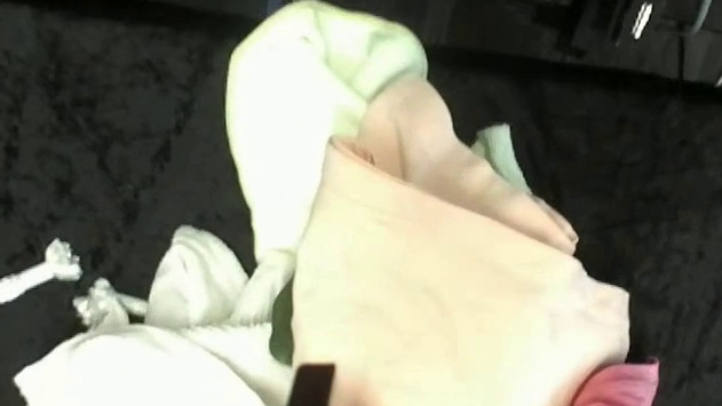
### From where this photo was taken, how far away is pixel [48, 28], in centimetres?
Close to 51.5 cm.

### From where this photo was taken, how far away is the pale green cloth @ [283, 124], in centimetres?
Close to 49.8 cm.

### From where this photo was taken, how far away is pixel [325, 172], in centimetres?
Close to 46.7 cm.

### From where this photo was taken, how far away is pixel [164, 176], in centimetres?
Close to 53.5 cm.

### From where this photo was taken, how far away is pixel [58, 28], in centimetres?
Close to 51.5 cm.

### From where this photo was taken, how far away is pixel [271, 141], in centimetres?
Close to 50.1 cm.

